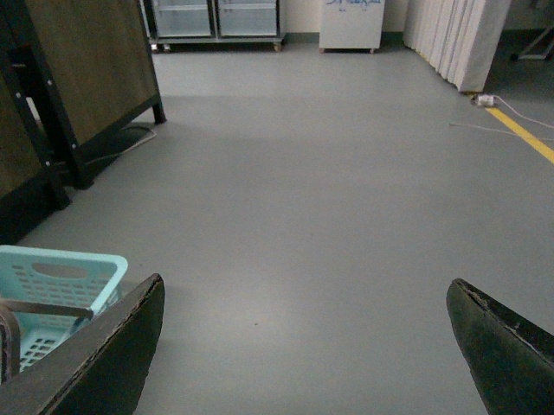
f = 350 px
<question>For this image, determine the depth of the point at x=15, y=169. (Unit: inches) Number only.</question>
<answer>35.7</answer>
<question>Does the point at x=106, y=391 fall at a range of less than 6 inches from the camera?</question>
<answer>Yes</answer>
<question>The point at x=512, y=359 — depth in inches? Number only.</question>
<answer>3.0</answer>
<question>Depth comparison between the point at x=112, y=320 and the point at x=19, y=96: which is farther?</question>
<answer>point at x=19, y=96</answer>
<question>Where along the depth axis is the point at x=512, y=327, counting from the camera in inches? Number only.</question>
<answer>3.0</answer>
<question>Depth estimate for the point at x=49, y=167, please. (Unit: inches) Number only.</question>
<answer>40.2</answer>
